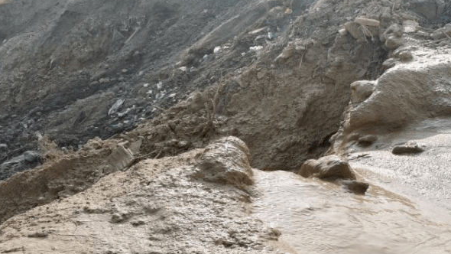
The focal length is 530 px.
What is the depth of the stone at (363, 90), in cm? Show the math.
Edge pixels: (350, 86), (376, 86)
True size ≈ 28.8 cm
Apparent size = 376 - 350 = 26 px
Depth = focal length · true size / apparent size = 530 · 28.8 / 26 = 587.1 cm
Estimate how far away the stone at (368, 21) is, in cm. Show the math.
Edge pixels: (354, 19), (380, 24)
True size ≈ 37.5 cm
Apparent size = √((380 - 354)² + (24 - 19)²) = 26 px
Depth = focal length · true size / apparent size = 530 · 37.5 / 26 = 764.4 cm
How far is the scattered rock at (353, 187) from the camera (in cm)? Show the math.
Edge pixels: (340, 182), (368, 187)
True size ≈ 20.4 cm
Apparent size = √((368 - 340)² + (187 - 182)²) = 28 px
Depth = focal length · true size / apparent size = 530 · 20.4 / 28 = 386.1 cm
